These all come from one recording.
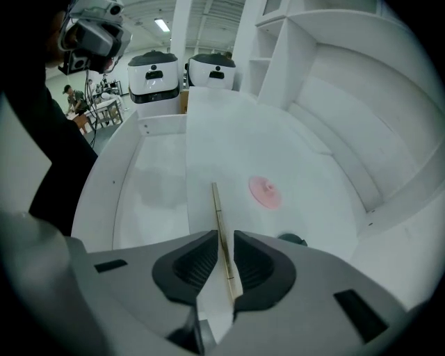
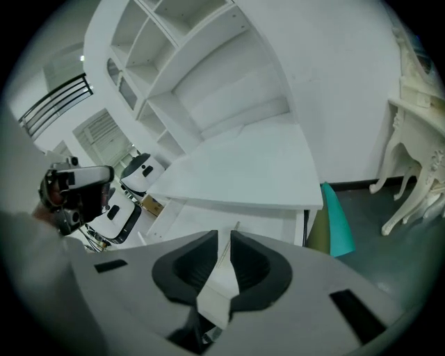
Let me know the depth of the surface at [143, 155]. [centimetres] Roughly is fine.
121
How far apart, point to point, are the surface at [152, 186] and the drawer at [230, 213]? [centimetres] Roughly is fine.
69
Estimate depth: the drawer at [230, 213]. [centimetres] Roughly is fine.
38
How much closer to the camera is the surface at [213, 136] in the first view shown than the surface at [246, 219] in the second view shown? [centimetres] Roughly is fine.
10
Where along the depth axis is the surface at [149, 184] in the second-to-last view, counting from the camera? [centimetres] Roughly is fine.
27
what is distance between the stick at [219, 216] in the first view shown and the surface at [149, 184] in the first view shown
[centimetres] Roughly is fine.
25
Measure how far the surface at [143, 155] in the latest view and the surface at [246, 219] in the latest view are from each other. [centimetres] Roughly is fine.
154
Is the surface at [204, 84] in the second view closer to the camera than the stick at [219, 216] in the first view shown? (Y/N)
N
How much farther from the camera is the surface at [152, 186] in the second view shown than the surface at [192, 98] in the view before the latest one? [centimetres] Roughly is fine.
37
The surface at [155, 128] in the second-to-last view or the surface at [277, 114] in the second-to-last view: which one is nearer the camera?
surface at [155, 128] in the second-to-last view
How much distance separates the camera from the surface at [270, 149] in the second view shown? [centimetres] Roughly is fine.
31
